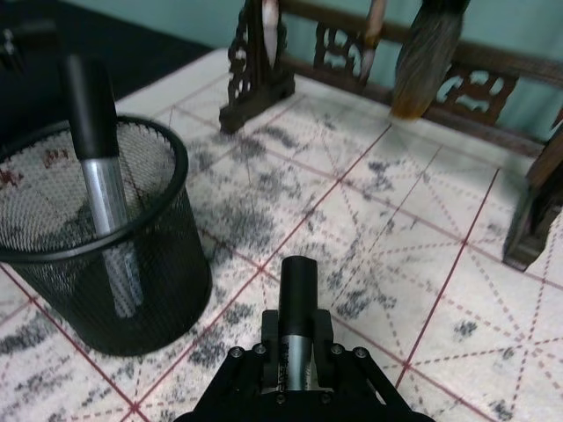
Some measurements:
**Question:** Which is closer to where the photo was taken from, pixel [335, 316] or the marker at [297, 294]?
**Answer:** That's the marker at [297, 294].

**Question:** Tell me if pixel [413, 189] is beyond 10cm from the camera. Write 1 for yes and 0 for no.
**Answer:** 1

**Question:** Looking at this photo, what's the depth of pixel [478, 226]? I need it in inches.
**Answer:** 9.2in, roughly.

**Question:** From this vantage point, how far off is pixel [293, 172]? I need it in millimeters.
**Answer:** It's roughly 265mm from the lens.

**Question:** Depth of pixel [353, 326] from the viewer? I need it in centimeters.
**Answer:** Roughly 19.0cm.

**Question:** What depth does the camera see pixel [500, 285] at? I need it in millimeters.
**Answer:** 206mm from the camera.

